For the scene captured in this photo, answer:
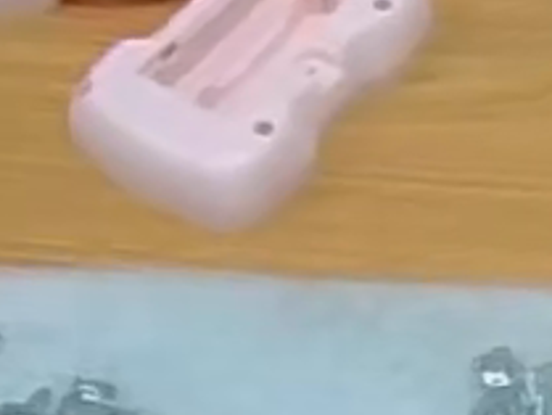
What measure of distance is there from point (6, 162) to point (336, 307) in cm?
8.5

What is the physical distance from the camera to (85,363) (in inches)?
12.73

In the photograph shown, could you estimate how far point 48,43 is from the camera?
395 millimetres

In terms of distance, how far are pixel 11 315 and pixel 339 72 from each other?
0.094 meters

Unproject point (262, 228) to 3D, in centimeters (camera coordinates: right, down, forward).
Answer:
(-0.3, 0.5, 35.0)

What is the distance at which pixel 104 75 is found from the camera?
362 mm

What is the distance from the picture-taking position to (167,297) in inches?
13.24

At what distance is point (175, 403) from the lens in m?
0.314

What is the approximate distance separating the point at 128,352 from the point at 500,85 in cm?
11.8

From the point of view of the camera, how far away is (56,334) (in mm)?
329

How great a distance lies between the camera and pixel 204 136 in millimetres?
349

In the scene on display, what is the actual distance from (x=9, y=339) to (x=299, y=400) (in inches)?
2.40

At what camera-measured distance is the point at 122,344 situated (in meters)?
0.327

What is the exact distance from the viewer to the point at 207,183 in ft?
1.136

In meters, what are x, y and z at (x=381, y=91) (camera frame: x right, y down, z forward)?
(0.025, -0.027, 0.380)

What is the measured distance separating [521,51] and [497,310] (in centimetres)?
8.5

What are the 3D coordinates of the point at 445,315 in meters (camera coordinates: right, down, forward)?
(0.035, 0.022, 0.333)
